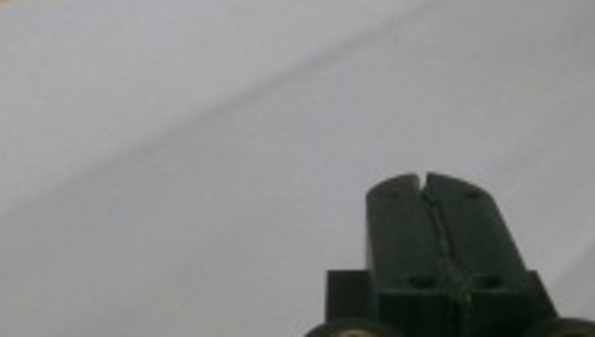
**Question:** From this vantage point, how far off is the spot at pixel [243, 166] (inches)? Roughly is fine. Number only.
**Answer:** 9

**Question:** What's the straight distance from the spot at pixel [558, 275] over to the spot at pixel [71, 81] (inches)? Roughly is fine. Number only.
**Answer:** 7

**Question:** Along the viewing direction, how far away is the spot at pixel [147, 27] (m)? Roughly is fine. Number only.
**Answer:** 0.26

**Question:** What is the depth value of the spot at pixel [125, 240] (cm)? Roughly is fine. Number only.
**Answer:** 20

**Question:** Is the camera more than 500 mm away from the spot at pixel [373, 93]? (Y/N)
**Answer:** N

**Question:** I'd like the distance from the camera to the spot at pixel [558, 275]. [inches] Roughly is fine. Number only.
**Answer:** 8

